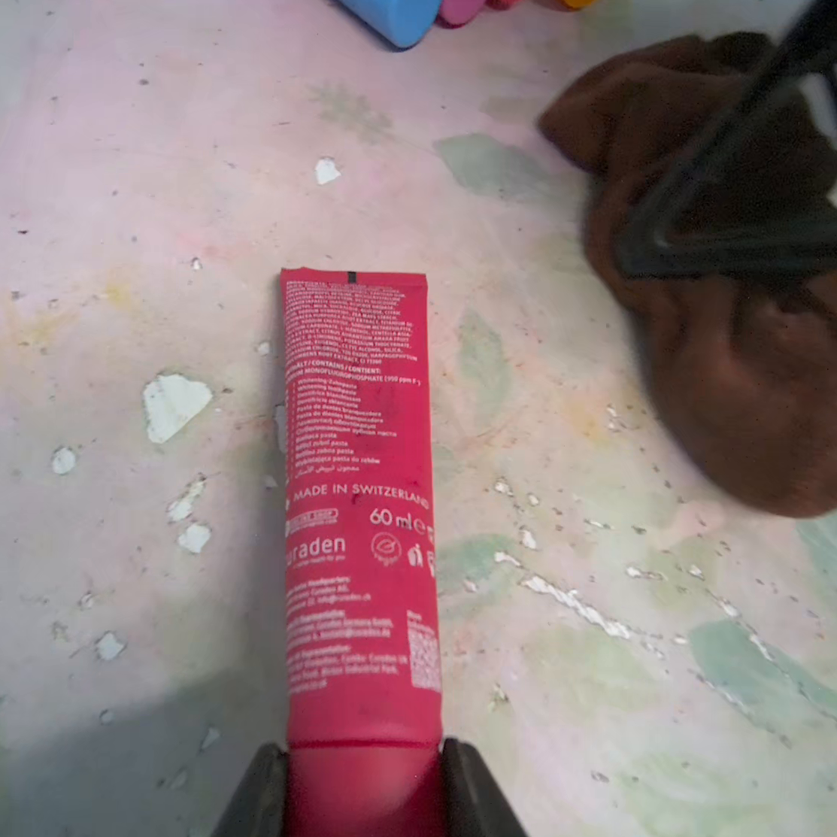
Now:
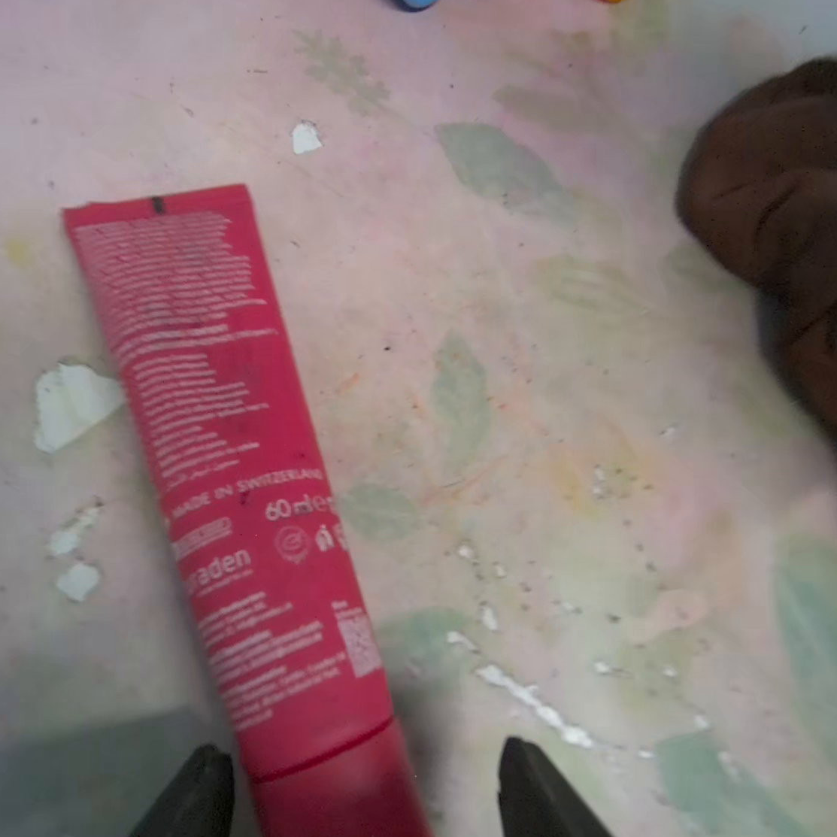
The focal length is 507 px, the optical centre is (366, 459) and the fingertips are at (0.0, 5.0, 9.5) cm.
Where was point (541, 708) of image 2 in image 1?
[583, 608]
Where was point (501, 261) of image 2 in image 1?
[504, 245]
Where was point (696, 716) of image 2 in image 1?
[725, 606]
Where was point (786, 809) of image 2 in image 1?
[819, 679]
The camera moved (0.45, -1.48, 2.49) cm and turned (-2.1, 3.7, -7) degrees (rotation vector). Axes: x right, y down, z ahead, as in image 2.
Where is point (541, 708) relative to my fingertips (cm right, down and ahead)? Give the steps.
Match in image 1: (583, 608)
Lens distortion: small
Corrected for the turn = (583, 608) rotated by (2.1, -3.7, 7) degrees = (525, 607)
Shift in y = 607 - 708 = -101 px
Pixels from centre = 607 - 459 = 148 px
Depth = (focal length · move down - pixels from centre · move ahead) / shift = (507 · (-1.48) - 148 · 2.49) / (-101) = (-750.36 - 368.52) / (-101) = -1118.88 / (-101) = 11.1 cm
Right of the camera ≈ 3.8 cm
Down from the camera ≈ 5.1 cm
Offset = (right, down, depth) - fingertips = (3.8, 5.1, 11.1) - (0.0, 5.0, 9.5) = (3.8, 0.1, 1.6) cm
Would closing now pinch that exact spot? maybe
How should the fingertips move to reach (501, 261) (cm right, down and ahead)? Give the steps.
Match in image 1: (504, 245)
Lens distortion: small, but non-square pixels can throw off triangulation
Depth ≈ 15.2 cm
Right of the camera ≈ 4.1 cm
Down from the camera ≈ -5.6 cm
Offset = (right, down, depth) - fingertips = (4.1, -5.6, 15.2) - (0.0, 5.0, 9.5) = (4.1, -10.6, 5.7) cm
Would closing now pinch that exact spot? no
